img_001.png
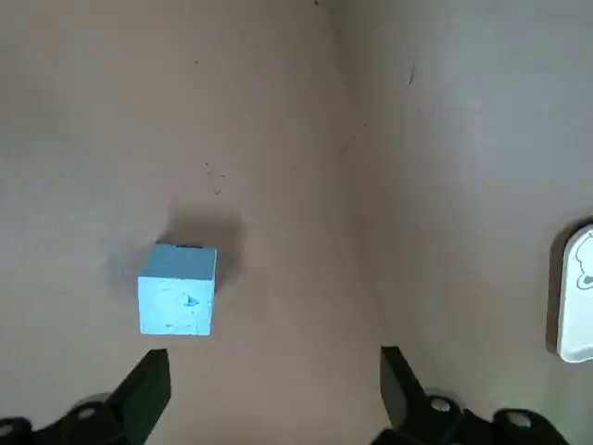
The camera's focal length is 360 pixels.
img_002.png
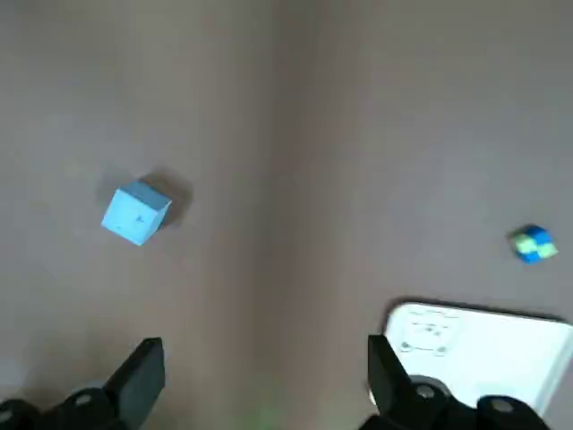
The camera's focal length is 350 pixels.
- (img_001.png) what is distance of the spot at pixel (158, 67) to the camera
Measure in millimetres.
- Approximately 282 mm
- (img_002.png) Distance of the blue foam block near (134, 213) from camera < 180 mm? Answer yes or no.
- No
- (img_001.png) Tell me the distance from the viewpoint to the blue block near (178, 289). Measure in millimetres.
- Approximately 309 mm
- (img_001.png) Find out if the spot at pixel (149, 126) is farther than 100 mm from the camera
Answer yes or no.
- Yes
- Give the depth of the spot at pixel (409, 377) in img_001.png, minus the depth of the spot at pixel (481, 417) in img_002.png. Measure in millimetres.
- 22 mm
